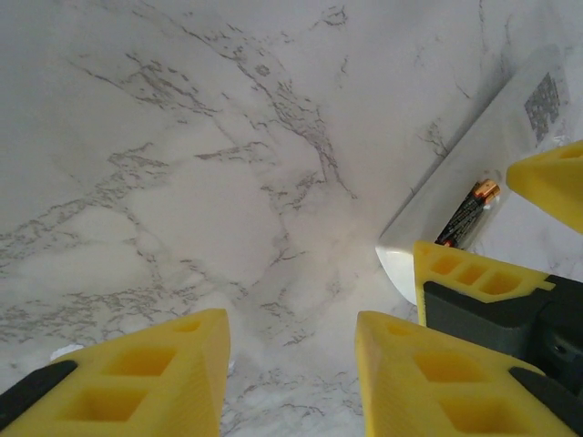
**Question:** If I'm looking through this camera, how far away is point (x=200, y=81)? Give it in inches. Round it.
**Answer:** 5 inches

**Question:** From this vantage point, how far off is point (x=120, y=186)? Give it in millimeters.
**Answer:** 110 millimeters

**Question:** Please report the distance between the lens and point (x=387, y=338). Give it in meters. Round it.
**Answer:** 0.07 meters

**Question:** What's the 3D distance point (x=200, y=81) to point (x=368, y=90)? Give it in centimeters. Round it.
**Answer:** 8 centimeters

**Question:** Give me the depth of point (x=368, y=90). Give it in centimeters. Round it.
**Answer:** 17 centimeters

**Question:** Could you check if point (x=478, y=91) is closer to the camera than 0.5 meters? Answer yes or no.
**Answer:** yes

